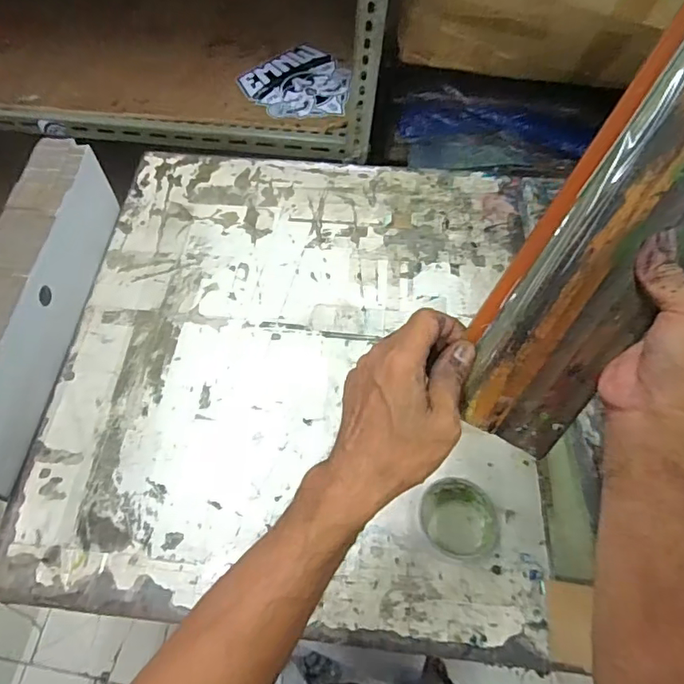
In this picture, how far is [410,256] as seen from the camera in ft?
2.615

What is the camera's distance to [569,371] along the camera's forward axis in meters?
0.343

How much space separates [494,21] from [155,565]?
0.883 m

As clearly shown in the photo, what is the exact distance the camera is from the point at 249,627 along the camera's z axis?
0.295 metres

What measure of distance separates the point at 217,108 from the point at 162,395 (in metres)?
0.531

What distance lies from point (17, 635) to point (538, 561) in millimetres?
1235

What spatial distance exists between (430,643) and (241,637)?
344mm

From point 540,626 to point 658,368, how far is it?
414 mm

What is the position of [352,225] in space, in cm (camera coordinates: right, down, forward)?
(1.7, -19.1, 82.2)

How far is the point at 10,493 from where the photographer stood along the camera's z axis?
0.611m

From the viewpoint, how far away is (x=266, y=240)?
0.806 metres

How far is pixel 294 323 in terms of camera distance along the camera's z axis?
0.741 m

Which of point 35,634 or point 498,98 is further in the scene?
point 35,634

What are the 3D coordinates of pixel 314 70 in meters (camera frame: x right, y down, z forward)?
(-0.052, -0.510, 0.929)

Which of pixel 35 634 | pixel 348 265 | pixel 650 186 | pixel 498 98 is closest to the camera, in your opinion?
pixel 650 186

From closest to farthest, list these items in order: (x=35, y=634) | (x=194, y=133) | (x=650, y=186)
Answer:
(x=650, y=186)
(x=194, y=133)
(x=35, y=634)

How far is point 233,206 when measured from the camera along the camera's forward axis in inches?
32.96

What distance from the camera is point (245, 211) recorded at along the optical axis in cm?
83.1

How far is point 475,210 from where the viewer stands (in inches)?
32.73

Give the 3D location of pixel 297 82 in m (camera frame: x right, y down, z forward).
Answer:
(-0.082, -0.479, 0.912)

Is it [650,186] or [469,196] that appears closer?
[650,186]

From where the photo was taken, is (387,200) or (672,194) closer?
(672,194)

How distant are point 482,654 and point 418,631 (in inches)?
2.70
